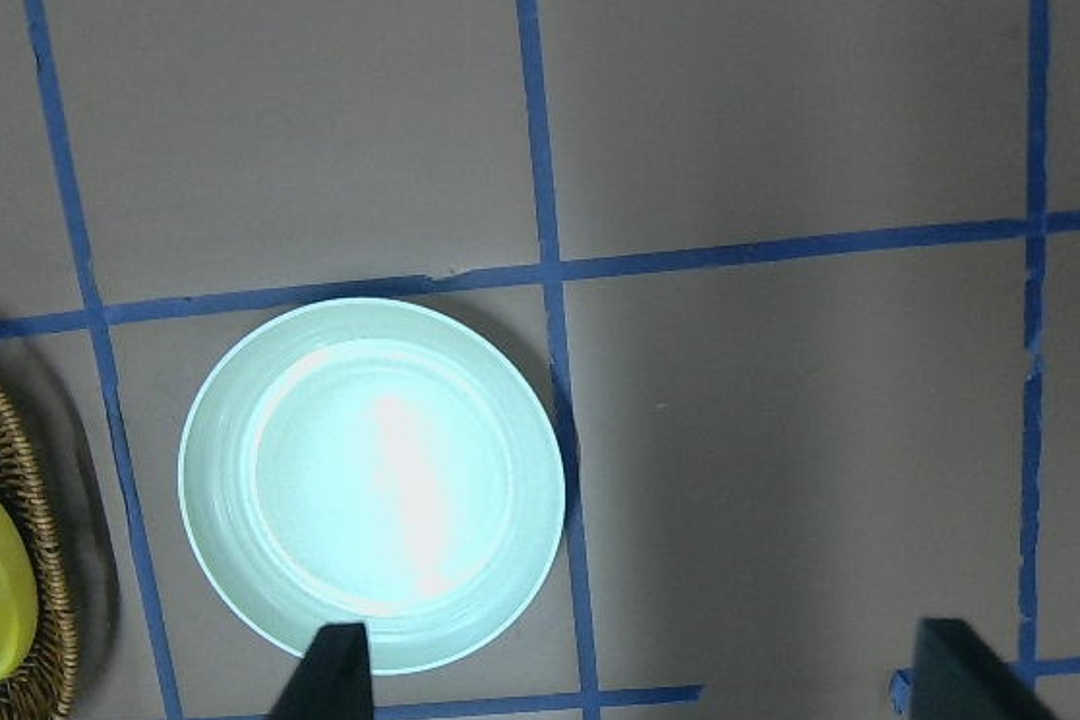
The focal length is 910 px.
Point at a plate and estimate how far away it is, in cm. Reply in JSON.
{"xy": [372, 471], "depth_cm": 47.1}
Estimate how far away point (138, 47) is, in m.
0.433
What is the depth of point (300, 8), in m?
0.427
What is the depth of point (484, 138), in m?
0.438
